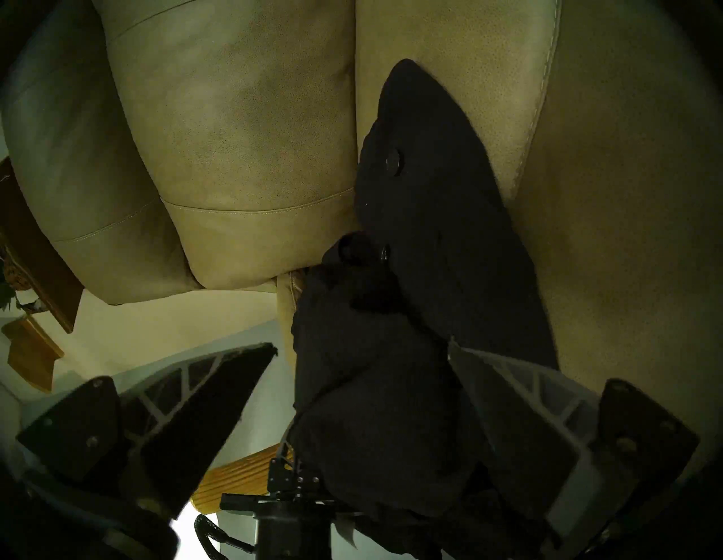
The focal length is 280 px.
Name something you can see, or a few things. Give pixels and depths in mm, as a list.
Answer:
- jacket (431, 235): 202 mm

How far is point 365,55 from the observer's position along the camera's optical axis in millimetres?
285

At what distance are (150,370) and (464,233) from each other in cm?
173.6

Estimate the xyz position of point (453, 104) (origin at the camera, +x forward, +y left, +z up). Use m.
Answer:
(0.178, -0.066, 0.117)

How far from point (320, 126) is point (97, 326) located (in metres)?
1.434

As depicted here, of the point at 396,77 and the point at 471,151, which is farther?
the point at 396,77

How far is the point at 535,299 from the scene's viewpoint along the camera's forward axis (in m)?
0.159

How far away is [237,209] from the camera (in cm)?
42.4

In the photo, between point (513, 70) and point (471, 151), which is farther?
point (471, 151)

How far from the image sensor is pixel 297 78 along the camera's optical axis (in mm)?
314

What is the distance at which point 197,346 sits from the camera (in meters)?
1.441

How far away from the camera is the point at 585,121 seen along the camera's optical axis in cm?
10.8

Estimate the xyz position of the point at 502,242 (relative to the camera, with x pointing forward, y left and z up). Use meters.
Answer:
(0.160, -0.087, 0.019)

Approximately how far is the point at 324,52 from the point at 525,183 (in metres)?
0.296

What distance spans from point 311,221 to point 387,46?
28.1 centimetres

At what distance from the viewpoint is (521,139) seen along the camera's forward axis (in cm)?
15.4

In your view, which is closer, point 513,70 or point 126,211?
point 513,70

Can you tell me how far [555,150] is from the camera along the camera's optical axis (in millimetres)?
131
